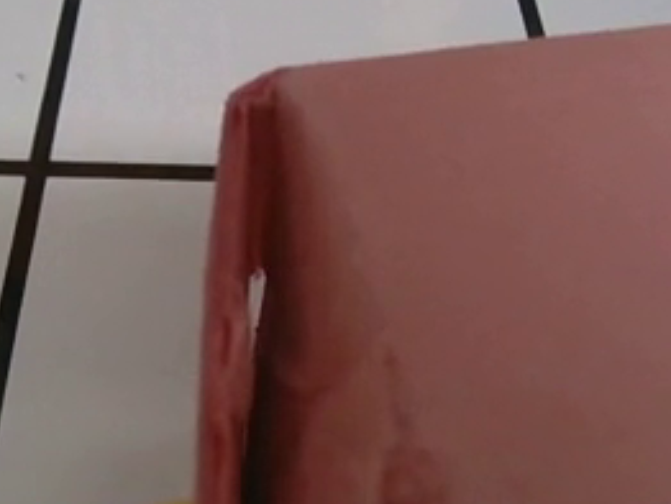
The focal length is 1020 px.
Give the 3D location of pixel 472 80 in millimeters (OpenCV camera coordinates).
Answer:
(8, -10, 62)

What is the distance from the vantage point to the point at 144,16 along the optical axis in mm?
212

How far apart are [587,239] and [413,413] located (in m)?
0.01

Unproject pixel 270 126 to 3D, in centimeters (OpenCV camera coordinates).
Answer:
(-0.4, -0.8, 6.0)

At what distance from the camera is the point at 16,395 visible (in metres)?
0.15

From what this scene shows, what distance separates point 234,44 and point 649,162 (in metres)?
0.16

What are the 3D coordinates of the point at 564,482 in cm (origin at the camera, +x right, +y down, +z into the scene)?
(1.0, 1.0, 4.5)

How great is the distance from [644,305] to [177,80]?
16.0 centimetres

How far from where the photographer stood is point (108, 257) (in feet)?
0.56

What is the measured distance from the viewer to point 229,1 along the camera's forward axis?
21.7cm

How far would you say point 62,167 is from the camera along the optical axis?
184 millimetres

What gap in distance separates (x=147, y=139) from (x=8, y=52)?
3.9 cm

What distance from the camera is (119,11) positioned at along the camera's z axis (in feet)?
0.70

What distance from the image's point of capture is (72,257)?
0.17 m

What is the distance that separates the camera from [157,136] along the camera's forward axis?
190 millimetres

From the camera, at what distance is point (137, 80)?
0.20 meters
